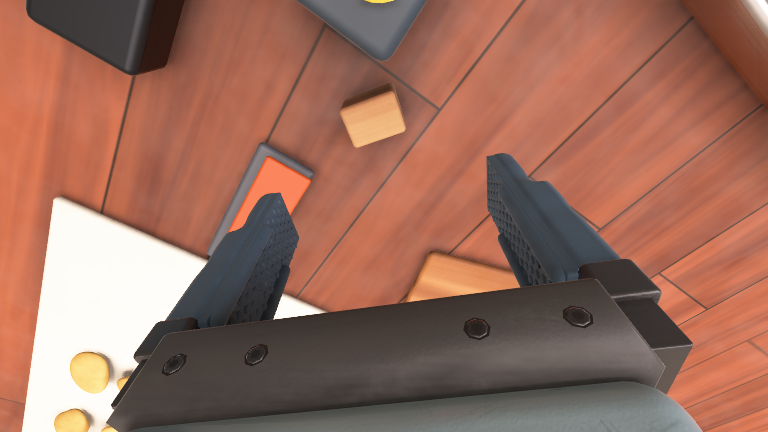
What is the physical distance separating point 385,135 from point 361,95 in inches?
1.37

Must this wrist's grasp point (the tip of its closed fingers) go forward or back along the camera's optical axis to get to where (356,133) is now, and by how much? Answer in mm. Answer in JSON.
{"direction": "forward", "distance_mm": 73}

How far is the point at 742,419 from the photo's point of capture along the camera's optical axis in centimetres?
51.0

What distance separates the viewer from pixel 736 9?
178 mm

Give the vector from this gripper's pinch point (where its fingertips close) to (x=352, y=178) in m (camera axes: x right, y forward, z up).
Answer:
(-0.028, 0.125, 0.025)

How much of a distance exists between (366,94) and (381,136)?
0.03m

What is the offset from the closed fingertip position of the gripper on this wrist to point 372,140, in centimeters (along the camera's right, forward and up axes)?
(-0.9, 7.6, 4.6)

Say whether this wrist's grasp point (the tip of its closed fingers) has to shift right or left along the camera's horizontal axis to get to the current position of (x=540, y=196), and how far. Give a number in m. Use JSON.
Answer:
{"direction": "right", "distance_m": 0.051}

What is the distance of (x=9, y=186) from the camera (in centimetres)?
28.4

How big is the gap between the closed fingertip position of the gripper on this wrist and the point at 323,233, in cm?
17.0

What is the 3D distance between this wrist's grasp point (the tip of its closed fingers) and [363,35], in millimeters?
98

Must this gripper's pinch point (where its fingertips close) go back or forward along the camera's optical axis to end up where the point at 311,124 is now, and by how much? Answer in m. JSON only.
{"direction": "forward", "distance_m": 0.100}

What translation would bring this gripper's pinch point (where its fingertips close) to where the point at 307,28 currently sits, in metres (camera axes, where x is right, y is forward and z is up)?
(-0.053, 0.064, 0.119)

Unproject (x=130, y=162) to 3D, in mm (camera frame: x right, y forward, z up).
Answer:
(-215, 271, 45)

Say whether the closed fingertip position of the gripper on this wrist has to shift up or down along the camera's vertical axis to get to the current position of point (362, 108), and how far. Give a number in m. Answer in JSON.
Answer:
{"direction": "up", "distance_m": 0.065}

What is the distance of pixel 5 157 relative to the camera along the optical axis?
26.9cm

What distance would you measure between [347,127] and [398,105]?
3.8 centimetres

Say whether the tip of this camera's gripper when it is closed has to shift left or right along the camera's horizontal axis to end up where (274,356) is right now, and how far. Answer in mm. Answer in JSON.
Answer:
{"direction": "left", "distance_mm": 22}

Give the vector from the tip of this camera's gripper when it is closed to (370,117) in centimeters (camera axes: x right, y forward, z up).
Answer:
(-1.0, 6.7, 6.0)

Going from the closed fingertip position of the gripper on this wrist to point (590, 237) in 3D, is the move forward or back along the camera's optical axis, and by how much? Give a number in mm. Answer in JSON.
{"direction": "back", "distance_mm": 67}
